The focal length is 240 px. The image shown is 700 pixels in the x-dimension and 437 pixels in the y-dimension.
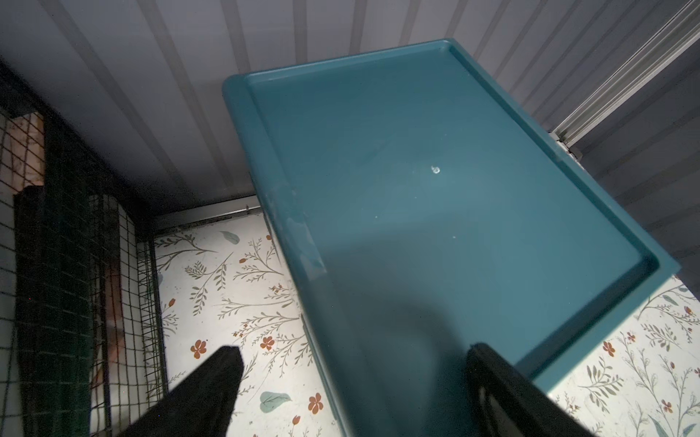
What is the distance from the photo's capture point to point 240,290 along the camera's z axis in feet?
1.008

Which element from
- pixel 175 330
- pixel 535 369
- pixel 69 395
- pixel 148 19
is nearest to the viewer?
pixel 535 369

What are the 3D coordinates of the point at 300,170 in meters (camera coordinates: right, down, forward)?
(-0.025, -0.023, 0.125)

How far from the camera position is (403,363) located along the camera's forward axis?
94 mm

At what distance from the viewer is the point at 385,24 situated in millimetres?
250

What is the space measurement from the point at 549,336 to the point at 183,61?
0.315m

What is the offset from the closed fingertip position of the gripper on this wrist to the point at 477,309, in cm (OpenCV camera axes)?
(5.5, -1.3, 1.0)

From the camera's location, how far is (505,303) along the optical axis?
10.8cm

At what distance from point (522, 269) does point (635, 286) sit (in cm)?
5.9

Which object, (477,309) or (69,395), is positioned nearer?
(477,309)

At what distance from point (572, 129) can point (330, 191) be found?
0.672 metres

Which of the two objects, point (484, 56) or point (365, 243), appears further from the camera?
point (484, 56)

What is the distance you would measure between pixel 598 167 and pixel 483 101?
1.860 ft

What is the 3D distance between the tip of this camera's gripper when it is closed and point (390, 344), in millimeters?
16

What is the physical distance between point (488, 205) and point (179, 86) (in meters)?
0.281

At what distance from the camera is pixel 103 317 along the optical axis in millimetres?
204

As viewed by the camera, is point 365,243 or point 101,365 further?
point 101,365

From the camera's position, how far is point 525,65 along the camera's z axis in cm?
36.0

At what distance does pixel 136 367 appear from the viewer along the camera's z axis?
0.236 meters

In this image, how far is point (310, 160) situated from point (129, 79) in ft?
0.699

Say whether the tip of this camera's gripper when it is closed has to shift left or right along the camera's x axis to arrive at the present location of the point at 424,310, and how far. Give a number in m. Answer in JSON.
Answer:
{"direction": "right", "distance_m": 0.031}

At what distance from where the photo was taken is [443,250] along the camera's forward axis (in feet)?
0.384

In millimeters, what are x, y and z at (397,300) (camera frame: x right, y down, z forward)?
(21, 33, 104)

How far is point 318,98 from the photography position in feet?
0.486

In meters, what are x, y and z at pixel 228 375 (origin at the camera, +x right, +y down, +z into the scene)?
(-0.043, 0.052, 0.087)

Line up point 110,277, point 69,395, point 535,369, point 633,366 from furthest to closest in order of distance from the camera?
point 633,366 > point 110,277 > point 69,395 > point 535,369

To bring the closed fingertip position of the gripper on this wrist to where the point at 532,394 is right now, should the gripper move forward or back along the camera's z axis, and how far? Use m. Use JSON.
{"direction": "back", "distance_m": 0.028}
